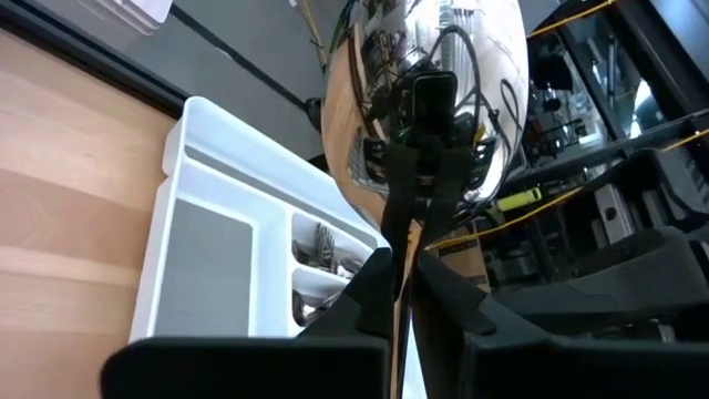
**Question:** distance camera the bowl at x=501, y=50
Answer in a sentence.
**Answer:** From where the picture was taken, the bowl at x=501, y=50 is about 8.4 centimeters away.

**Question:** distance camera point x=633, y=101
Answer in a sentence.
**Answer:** From where the picture was taken, point x=633, y=101 is about 313.5 centimeters away.

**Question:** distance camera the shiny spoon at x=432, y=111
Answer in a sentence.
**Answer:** From where the picture was taken, the shiny spoon at x=432, y=111 is about 8.2 centimeters away.

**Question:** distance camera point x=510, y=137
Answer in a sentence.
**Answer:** From where the picture was taken, point x=510, y=137 is about 8.9 centimeters away.

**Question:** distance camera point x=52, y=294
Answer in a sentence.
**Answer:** From where the picture was taken, point x=52, y=294 is about 21.6 centimeters away.

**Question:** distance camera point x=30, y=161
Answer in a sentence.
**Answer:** From where the picture was taken, point x=30, y=161 is about 22.8 centimeters away.

